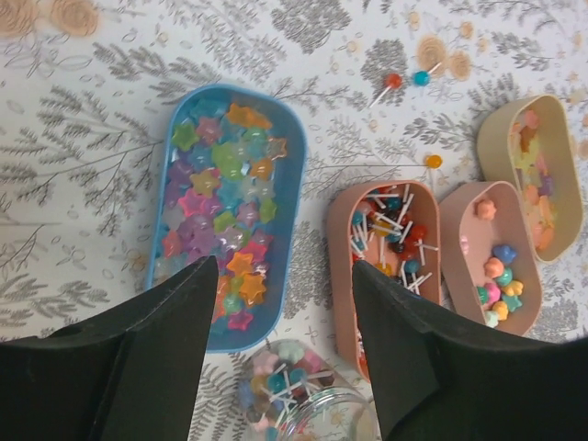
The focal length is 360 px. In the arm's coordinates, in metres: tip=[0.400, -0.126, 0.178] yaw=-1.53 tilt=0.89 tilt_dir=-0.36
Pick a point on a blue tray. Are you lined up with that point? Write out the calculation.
Blue tray: at (292, 193)
Going straight down, the gripper lands at: (204, 233)
Offset right in the image ≈ 0.064 m
Offset up in the image ≈ 0.031 m
Image right, in the arm's axes = (cos(yaw), sin(yaw)) = (cos(-1.53), sin(-1.53)) = (0.041, -0.999)
Image up, in the arm's axes = (-sin(yaw), cos(yaw)) = (0.999, 0.041)
Move = offset right × image right + offset up × image up = 0.064 × (0.041, -0.999) + 0.031 × (0.999, 0.041) = (0.034, -0.063) m
New position = tip + move = (0.400, -0.126) + (0.034, -0.063) = (0.434, -0.189) m
Distance to move = √(0.034² + (-0.063)²) = 0.072 m
Lined up (within 0.02 m)? 0.072 ≥ 0.02, so no
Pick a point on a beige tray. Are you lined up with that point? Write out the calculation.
Beige tray: at (571, 175)
Going straight down, the gripper lands at: (204, 233)
Offset right in the image ≈ 0.425 m
Offset up in the image ≈ 0.057 m
Image right, in the arm's axes = (cos(yaw), sin(yaw)) = (cos(-1.53), sin(-1.53)) = (0.041, -0.999)
Image up, in the arm's axes = (-sin(yaw), cos(yaw)) = (0.999, 0.041)
Move = offset right × image right + offset up × image up = 0.425 × (0.041, -0.999) + 0.057 × (0.999, 0.041) = (0.074, -0.422) m
New position = tip + move = (0.400, -0.126) + (0.074, -0.422) = (0.474, -0.548) m
Distance to move = √(0.074² + (-0.422)²) = 0.428 m
Lined up (within 0.02 m)? 0.428 ≥ 0.02, so no
